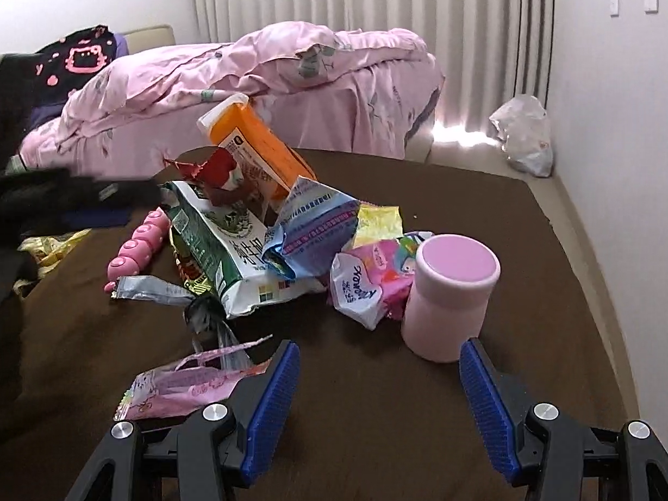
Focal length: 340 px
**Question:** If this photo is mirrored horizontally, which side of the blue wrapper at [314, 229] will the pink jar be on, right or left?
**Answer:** Left.

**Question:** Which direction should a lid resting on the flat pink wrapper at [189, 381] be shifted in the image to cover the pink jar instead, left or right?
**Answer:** Right.

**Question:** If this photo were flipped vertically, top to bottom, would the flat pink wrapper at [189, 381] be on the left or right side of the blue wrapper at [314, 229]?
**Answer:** Left.

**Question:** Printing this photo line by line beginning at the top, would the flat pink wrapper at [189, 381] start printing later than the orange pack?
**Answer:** Yes.

